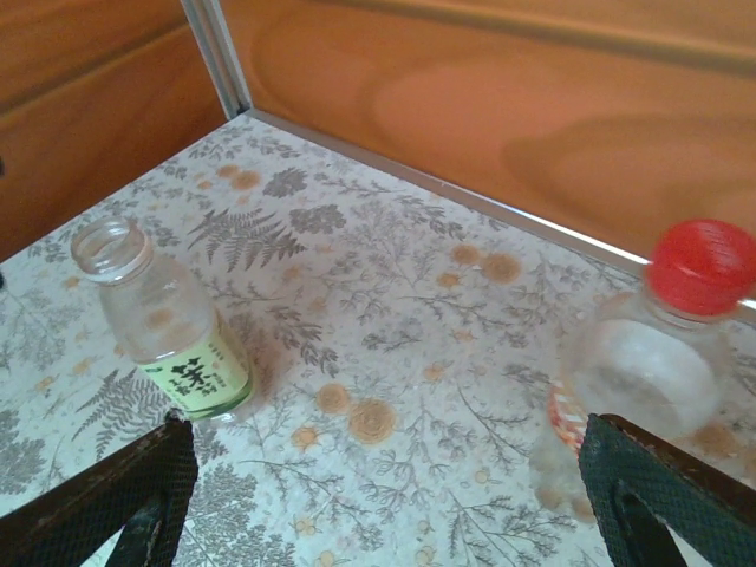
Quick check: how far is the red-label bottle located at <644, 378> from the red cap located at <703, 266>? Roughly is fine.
2 inches
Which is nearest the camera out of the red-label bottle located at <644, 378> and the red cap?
The red cap
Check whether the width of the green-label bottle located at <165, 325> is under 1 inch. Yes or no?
No
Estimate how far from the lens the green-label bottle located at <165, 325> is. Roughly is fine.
11 inches
